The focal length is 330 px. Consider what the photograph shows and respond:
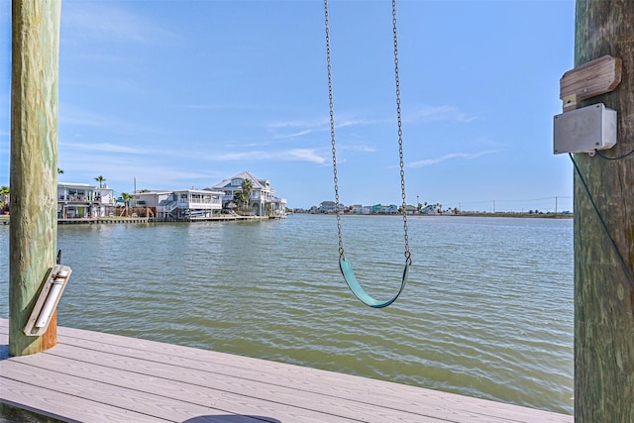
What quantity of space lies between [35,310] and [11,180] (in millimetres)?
891

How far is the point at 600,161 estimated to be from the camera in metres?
1.04

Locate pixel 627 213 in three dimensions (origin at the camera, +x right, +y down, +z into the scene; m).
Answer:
(0.92, 0.01, 0.99)

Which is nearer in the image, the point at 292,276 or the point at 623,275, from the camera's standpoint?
the point at 623,275

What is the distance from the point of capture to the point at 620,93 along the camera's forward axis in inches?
39.7

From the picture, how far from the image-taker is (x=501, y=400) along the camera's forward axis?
3.50 m

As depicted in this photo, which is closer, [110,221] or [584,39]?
[584,39]

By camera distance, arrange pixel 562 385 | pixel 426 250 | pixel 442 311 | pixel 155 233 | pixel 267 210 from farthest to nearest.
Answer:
pixel 267 210
pixel 155 233
pixel 426 250
pixel 442 311
pixel 562 385

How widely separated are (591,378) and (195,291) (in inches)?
309

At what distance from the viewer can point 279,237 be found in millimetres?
24641

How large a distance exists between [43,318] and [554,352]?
19.1 ft

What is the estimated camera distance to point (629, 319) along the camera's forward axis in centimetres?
98

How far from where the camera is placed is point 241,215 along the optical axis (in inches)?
2121

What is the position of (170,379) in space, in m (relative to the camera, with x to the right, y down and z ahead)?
(-0.89, 1.03, 2.04)

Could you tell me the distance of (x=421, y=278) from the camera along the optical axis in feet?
30.5

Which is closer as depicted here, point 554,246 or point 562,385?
point 562,385

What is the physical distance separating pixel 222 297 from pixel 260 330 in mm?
2347

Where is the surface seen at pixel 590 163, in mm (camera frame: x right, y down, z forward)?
(879, -153, 1071)

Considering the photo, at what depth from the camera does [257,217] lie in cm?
5516

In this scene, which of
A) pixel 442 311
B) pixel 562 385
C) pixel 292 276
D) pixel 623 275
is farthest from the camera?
pixel 292 276

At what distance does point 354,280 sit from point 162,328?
429 centimetres

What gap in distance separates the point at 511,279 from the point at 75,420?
10396 mm

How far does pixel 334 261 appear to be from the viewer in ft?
41.2
